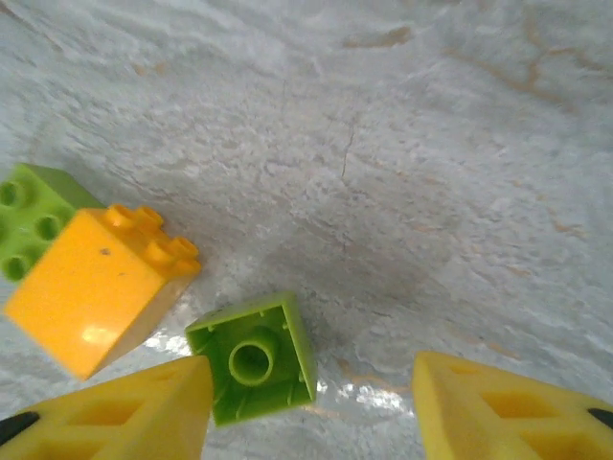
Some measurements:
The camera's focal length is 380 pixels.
Question: In the camera view, which horizontal direction from the upturned lime brick located at column 254, row 356 is the gripper in?
Answer: right

Question: Gripper fingertips to the orange-yellow brick located at column 95, row 287, straight line: at most 1 inch? (yes/no)
Answer: no

